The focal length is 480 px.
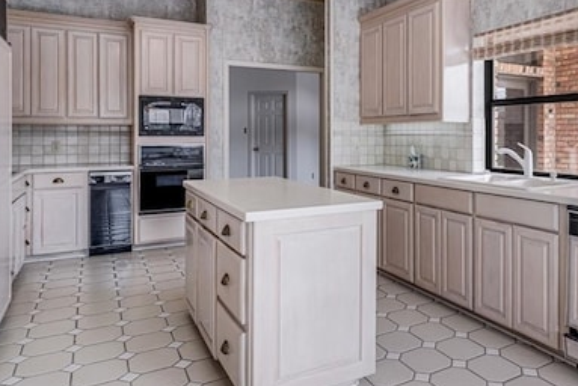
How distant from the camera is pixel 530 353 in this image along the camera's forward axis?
251 cm

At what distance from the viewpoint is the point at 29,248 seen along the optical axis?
4.76 m

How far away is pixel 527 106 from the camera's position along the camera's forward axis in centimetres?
336

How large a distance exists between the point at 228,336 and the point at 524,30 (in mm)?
2686

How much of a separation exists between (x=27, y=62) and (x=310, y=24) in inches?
113

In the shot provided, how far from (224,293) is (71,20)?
3.73 metres

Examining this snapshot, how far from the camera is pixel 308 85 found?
7584mm

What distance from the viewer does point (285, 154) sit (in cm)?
774

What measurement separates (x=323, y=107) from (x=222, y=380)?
10.4ft

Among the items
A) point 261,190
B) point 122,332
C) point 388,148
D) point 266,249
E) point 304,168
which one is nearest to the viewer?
point 266,249

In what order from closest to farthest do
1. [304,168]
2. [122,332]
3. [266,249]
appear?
[266,249], [122,332], [304,168]

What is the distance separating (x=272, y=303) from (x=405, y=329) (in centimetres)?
122

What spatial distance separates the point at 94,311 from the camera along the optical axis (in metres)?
3.50

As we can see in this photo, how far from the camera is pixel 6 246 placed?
3.30 metres

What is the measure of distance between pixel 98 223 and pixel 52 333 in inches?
74.8

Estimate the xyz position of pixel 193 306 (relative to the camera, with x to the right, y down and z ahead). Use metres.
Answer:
(-0.54, 0.67, 3.04)

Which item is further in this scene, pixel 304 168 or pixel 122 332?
pixel 304 168

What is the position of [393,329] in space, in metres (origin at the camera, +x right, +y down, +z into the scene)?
(0.65, 0.83, 2.94)

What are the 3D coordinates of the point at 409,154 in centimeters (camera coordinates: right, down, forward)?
(115, -36, 437)

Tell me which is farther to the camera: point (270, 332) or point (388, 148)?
point (388, 148)

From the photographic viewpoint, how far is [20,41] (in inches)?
186

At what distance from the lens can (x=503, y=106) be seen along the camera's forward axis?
3.58 meters

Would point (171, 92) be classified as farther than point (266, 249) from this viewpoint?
Yes
